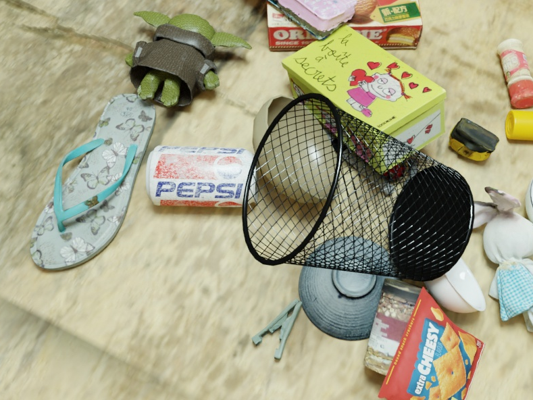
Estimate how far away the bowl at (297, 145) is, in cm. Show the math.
Opposite edges: (305, 100), (304, 203)
Real span ≈ 13.6 cm
Span in pixels = √((305 - 304)² + (203 - 100)²) = 103 px
Focal length ≈ 620 px
Distance = focal length · real span / span in pixels = 620 · 13.6 / 103 = 81.9 cm
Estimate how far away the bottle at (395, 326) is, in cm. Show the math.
Opposite edges: (404, 281), (370, 369)
Real span ≈ 11.2 cm
Span in pixels = √((404 - 370)² + (369 - 281)²) = 94 px
Distance = focal length · real span / span in pixels = 620 · 11.2 / 94 = 73.9 cm
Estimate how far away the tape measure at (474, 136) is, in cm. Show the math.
Opposite edges: (452, 130), (492, 152)
Real span ≈ 6.5 cm
Span in pixels = √((492 - 452)² + (152 - 130)²) = 46 px
Distance = focal length · real span / span in pixels = 620 · 6.5 / 46 = 87.6 cm
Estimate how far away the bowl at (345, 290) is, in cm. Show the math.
Opposite edges: (347, 236), (347, 340)
Real span ≈ 13.0 cm
Span in pixels = 340 - 236 = 104 px
Distance = focal length · real span / span in pixels = 620 · 13.0 / 104 = 77.5 cm
